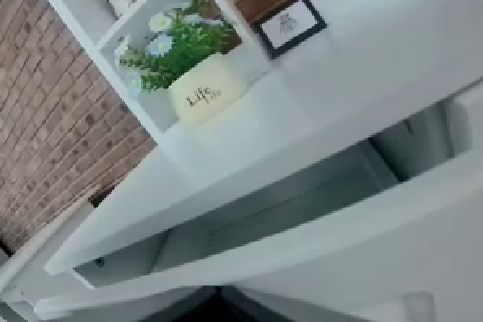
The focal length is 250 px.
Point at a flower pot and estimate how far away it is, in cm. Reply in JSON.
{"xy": [212, 83], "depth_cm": 34.8}
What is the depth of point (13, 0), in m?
0.72
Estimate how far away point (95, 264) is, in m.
0.30
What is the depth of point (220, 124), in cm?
28.2
